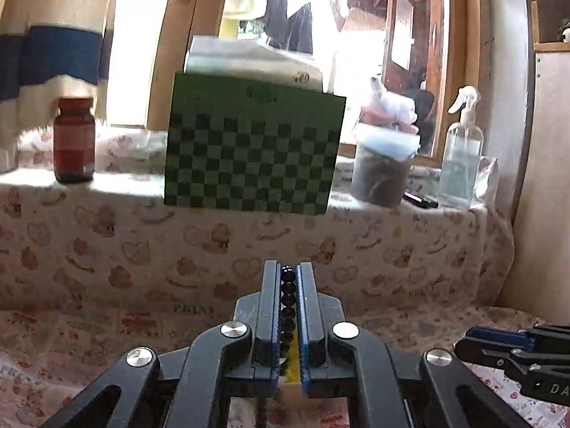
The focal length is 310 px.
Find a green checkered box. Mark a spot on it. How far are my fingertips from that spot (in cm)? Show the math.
Where the fingertips would meet: pixel (282, 271), depth ≈ 13.1 cm
Green checkered box: pixel (248, 145), depth ≈ 29.3 cm
Forward = object depth - fingertip depth = 29.3 - 13.1 = 16.2 cm
Right of the fingertips ≈ -3.3 cm
Down from the fingertips ≈ -8.0 cm
Distance = sqrt(forward^2 + right^2 + down^2) = sqrt(16.2^2 + (-3.3)^2 + (-8.0)^2) = 18.4 cm
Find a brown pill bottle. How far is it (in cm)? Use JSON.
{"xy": [74, 125], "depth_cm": 28.8}
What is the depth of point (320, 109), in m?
0.299
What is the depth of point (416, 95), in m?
0.833
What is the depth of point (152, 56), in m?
0.431
